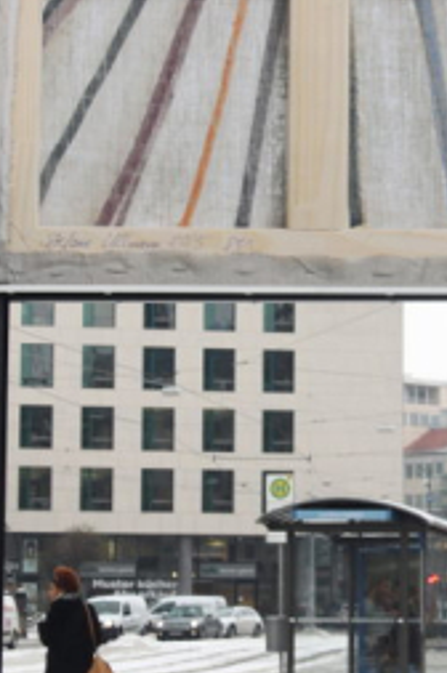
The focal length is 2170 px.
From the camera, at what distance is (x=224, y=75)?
43.3ft

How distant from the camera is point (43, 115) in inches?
523

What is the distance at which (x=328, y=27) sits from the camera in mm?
13153

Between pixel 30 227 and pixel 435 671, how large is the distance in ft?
43.2

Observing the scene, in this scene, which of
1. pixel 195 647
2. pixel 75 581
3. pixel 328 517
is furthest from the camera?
pixel 195 647

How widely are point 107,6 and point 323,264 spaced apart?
6.82ft

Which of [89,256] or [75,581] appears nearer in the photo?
[89,256]

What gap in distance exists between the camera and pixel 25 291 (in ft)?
43.4

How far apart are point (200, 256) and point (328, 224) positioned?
31.2 inches

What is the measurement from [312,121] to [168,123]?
0.87m

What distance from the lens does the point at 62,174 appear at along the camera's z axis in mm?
13258

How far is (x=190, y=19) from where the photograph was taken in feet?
43.5

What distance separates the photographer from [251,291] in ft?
42.7

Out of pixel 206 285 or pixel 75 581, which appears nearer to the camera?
pixel 206 285

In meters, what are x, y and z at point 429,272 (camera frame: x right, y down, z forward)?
(1.24, -0.39, 13.07)

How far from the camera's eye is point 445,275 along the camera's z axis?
13077 millimetres

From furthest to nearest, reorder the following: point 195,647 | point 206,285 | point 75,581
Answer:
point 195,647 → point 75,581 → point 206,285

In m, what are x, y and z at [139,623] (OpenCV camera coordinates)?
(-2.71, 9.32, 70.83)

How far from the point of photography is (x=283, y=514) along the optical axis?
23875 mm

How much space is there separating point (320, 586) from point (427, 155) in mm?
12005

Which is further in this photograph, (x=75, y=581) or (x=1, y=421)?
(x=75, y=581)

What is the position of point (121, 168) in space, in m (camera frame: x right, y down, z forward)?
(-0.62, -1.02, 13.22)

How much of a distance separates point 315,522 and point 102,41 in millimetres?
11069
